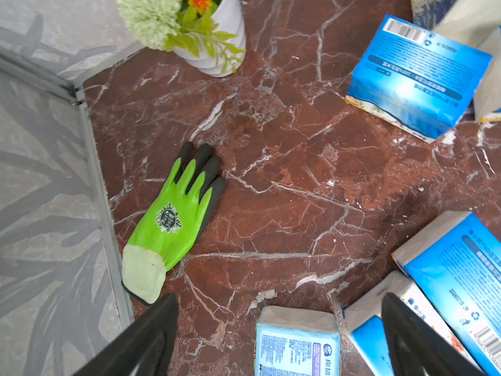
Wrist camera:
To start with the rightmost of the two items in the image, which should the arm pick up, the green glove at 176,218 or the pale-blue plastic-wrapped tissue pack at 299,340?
A) the green glove
B) the pale-blue plastic-wrapped tissue pack
B) the pale-blue plastic-wrapped tissue pack
Suppose an object were set at the exact midpoint of the green glove at 176,218 and the pale-blue plastic-wrapped tissue pack at 299,340. Would it show up left of the green glove at 176,218 in the image?
A) yes
B) no
B) no
If paint floods the photo upward from the bottom, does the pale-blue plastic-wrapped tissue pack at 299,340 stay clear of it longer than the green glove at 176,218?
A) no
B) yes
A) no
With a dark bar growing down from the image's top, would the pale-blue plastic-wrapped tissue pack at 299,340 stay uncovered longer than the green glove at 176,218?
A) yes
B) no
A) yes
